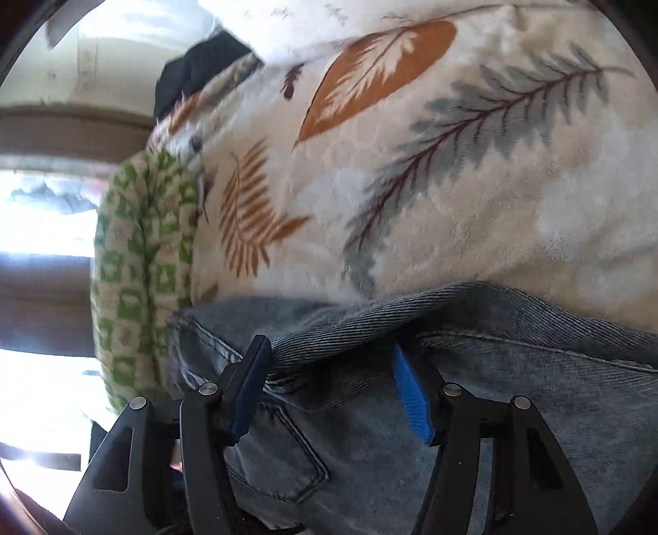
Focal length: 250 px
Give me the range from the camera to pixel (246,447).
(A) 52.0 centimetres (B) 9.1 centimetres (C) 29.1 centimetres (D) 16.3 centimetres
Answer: (D) 16.3 centimetres
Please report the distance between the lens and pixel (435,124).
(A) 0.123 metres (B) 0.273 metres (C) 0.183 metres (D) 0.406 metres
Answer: (A) 0.123 metres
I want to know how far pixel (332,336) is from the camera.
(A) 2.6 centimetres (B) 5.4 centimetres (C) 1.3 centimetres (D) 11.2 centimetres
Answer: (D) 11.2 centimetres
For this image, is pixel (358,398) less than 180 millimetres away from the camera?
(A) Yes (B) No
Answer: (A) Yes
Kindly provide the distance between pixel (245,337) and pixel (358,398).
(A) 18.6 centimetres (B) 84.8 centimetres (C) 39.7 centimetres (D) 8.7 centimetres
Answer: (D) 8.7 centimetres
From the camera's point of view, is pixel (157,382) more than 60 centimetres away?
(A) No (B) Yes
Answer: (A) No
